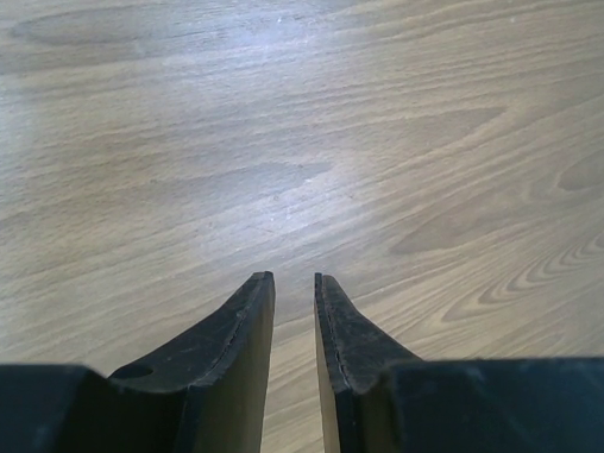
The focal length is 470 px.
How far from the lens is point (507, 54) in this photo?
0.948 ft

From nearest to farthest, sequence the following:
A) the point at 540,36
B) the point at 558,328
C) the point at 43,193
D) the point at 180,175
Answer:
the point at 43,193 → the point at 180,175 → the point at 540,36 → the point at 558,328

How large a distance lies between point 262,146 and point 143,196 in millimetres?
62

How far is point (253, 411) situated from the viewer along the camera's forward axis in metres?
0.096

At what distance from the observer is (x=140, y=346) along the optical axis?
230 mm

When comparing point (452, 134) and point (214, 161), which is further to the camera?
point (452, 134)

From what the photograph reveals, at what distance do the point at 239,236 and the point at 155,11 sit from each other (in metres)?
0.109

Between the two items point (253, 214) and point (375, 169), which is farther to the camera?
point (375, 169)

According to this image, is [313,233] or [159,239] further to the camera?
[313,233]

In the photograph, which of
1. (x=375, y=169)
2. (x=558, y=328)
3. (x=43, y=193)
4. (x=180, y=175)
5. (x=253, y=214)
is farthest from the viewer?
(x=558, y=328)

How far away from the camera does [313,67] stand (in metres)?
0.233

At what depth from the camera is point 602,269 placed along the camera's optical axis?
1.329 ft

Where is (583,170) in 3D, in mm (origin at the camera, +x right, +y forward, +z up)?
(219, 356, 44)

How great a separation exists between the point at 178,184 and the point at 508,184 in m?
0.226

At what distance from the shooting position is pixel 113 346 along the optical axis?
0.224m

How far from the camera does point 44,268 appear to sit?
0.660ft

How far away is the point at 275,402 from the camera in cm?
27.7

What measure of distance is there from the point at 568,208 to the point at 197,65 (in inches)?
11.93

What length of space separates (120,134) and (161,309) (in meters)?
0.086

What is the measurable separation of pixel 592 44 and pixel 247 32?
258 millimetres

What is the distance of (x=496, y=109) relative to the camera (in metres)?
0.297

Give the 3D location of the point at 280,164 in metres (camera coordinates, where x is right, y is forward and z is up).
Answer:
(-0.011, 0.239, 0.032)

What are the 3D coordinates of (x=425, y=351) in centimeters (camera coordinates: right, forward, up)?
(8.7, 32.6, -8.8)
